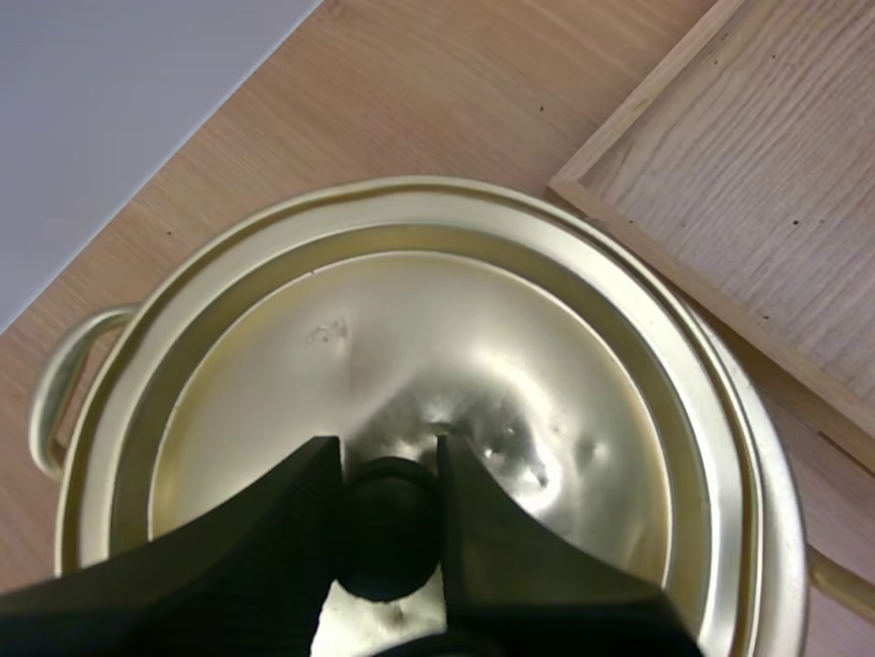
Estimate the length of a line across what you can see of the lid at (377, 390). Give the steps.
Physical span ≈ 15.7 cm
Edge pixels: (111, 356), (736, 437)
Span in the image = √((736 - 111)² + (437 - 356)²) = 630 px
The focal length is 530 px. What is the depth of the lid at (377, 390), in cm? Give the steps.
Depth = focal length × physical span / span in the image = 530 × 15.7 / 630 = 13.2 cm
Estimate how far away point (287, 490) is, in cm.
9.6
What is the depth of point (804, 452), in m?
0.189
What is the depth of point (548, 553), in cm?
7.1
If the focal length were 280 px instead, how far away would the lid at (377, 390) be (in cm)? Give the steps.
Depth = focal length × physical span / span in the image = 280 × 15.7 / 630 = 7.0 cm
